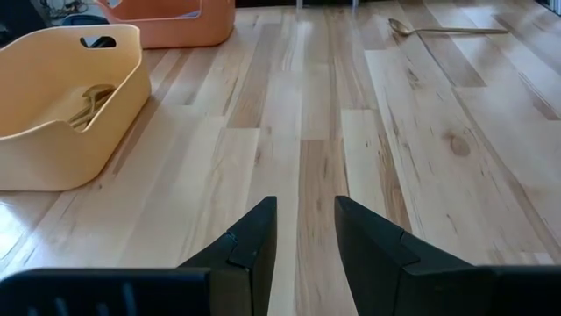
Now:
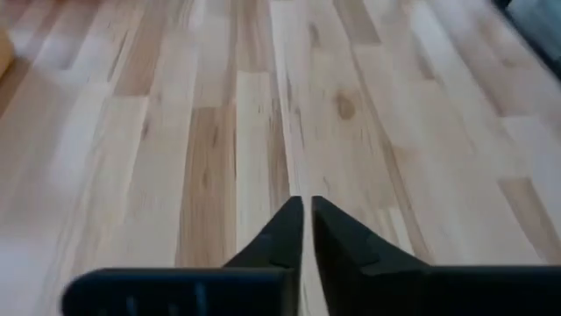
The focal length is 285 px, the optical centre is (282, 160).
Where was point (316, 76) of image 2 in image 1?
[420, 115]
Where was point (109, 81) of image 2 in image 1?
[223, 115]
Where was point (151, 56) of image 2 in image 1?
[259, 95]
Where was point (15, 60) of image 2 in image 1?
[150, 97]
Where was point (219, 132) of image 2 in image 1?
[329, 163]
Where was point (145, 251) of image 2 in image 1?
hidden
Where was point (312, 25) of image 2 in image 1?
[409, 69]
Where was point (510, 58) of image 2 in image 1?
out of view
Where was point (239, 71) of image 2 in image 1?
[343, 109]
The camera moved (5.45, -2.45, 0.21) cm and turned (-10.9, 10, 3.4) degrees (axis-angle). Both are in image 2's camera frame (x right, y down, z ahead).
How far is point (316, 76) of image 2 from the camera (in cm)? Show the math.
Match in image 1: (420, 115)
Lens distortion: small
With the camera's turn undone = (420, 115) rotated by (10.9, -10, -3.4) degrees = (364, 55)
Disparity in x = 364 - 316 = 48 px
Pixels from centre = 364 - 282 = 82 px
Depth = (focal length × move right - pixels from centre × move ahead) / disparity = (285 × 5.45 - 82 × 0.21) / 48 = (1553.25 - 17.22) / 48 = 1536.03 / 48 = 32.0 cm
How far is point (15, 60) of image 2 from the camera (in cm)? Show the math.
Match in image 1: (150, 97)
Lens distortion: small
With the camera's turn undone = (150, 97) rotated by (10.9, -10, -3.4) degrees = (66, 37)
Disparity in x = 66 - 15 = 51 px
Pixels from centre = 66 - 282 = -216 px
Depth = (focal length × move right - pixels from centre × move ahead) / disparity = (285 × 5.45 - (-216) × 0.21) / 51 = (1553.25 - (-45.36)) / 51 = 1598.61 / 51 = 31.3 cm
